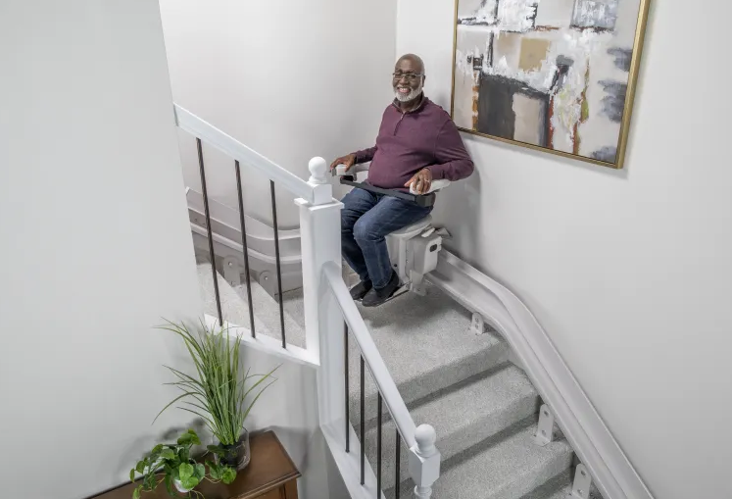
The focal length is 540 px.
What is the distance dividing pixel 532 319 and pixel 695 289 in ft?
2.41

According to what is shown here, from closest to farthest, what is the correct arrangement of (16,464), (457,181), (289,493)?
(16,464) < (289,493) < (457,181)

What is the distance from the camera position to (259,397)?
1.93m

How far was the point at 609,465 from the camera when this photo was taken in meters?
2.14

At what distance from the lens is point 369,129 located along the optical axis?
300 centimetres

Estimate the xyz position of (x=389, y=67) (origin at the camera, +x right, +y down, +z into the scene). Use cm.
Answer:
(13, -99, 294)

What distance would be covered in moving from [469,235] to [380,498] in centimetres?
134

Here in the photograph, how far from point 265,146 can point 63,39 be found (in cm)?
144

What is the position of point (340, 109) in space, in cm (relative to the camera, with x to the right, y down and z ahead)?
(-13, -74, 287)

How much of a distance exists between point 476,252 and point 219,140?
1502 millimetres

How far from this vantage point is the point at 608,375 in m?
2.13

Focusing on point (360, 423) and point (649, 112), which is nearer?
point (649, 112)

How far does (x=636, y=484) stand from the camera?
6.82ft

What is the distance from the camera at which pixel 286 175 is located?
1754 millimetres

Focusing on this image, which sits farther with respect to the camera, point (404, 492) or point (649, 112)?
point (404, 492)

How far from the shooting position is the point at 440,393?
2469mm

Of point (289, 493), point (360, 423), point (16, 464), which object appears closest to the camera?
point (16, 464)

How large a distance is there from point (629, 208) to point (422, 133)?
3.04ft

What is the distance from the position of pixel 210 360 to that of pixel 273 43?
1.61 metres

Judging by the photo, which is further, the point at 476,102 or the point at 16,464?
the point at 476,102

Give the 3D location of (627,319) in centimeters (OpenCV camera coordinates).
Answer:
(97, 26, 201)

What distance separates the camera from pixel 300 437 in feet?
6.88

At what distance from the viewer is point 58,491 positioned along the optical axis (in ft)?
5.51
